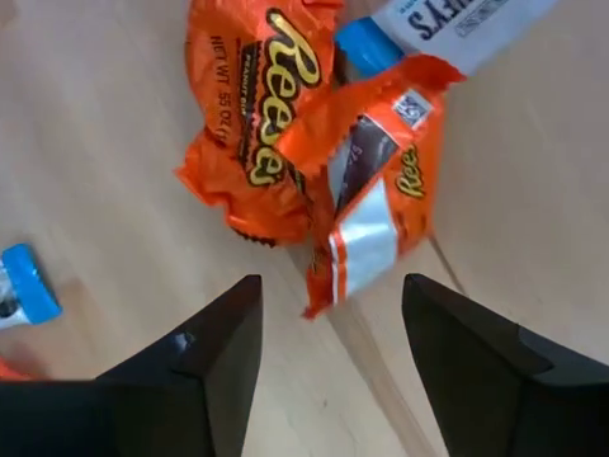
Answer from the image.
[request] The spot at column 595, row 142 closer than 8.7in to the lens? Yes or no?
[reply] Yes
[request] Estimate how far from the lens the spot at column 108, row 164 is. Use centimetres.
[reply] About 15.5cm from the camera.
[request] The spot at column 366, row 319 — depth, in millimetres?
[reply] Somewhere near 141mm.
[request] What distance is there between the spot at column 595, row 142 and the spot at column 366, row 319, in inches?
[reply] About 3.4in apart.
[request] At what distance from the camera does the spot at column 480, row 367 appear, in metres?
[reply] It's about 0.071m away.
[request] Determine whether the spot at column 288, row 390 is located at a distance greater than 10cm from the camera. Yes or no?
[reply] Yes
